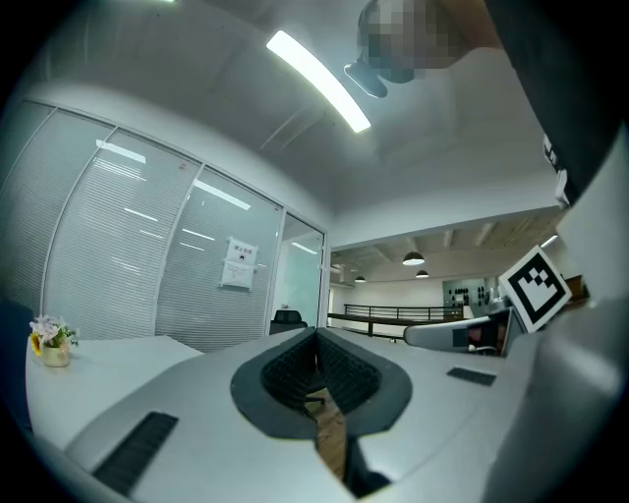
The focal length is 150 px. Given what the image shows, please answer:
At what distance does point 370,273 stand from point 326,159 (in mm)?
5767

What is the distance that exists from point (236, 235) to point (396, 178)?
262.4cm

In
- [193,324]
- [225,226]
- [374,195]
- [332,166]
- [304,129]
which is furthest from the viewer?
[332,166]

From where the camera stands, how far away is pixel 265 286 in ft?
5.489

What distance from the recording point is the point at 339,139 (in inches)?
91.79

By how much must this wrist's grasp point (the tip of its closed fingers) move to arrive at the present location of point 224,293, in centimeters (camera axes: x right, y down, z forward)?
(-89.7, 34.2, 120.1)

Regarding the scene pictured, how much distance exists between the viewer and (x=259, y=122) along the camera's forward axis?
185.5 cm

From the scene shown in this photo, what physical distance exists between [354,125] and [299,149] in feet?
5.122

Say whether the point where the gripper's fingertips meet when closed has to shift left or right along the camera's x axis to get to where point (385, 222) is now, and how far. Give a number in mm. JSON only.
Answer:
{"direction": "right", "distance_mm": 1090}

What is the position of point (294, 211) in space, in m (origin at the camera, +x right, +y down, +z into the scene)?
(-0.306, -0.638, 2.196)

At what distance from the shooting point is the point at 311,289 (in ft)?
7.724

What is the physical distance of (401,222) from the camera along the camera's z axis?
1.939 metres

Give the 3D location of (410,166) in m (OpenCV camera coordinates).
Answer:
(1.650, -1.500, 2.070)

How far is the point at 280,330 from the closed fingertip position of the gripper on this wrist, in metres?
1.898

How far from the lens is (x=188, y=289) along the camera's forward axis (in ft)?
3.496

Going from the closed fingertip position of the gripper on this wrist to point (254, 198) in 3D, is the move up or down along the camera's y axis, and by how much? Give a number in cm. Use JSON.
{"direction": "up", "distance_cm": 73.4}

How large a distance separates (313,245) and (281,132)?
2019 mm

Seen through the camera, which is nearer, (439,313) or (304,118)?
(304,118)

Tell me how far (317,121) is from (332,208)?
1.680 m

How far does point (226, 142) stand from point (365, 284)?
7.308 meters

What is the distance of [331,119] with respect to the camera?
196.8 centimetres

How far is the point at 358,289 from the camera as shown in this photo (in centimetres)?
716.2

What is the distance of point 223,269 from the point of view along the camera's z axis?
1334 mm

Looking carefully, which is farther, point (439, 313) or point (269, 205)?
point (439, 313)

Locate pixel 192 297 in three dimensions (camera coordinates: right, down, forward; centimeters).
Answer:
(-109.8, 39.4, 108.0)

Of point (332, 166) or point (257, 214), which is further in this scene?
point (332, 166)

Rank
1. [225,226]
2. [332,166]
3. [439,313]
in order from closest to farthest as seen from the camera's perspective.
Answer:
[225,226], [332,166], [439,313]
